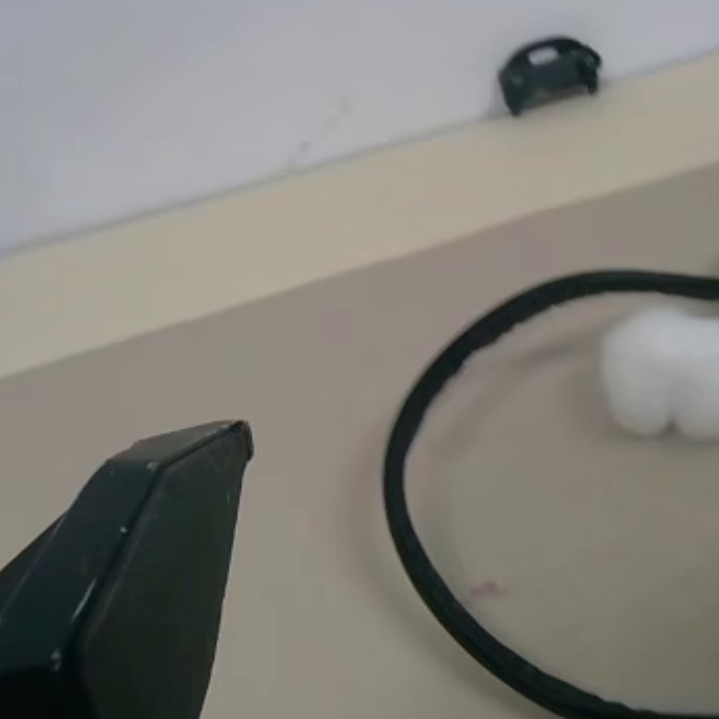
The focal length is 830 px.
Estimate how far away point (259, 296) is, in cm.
50.0
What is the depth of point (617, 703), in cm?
22.2
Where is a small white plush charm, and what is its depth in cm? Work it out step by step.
Location: (701, 376)
Opposite edges: (686, 436), (695, 315)
Apparent size = sqrt((695 - 686)**2 + (436 - 315)**2) = 121 px
Actual size ~ 4.5 cm
Depth = focal length * actual size / apparent size = 830 * 4.5 / 121 = 30.9 cm
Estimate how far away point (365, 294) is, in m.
0.462
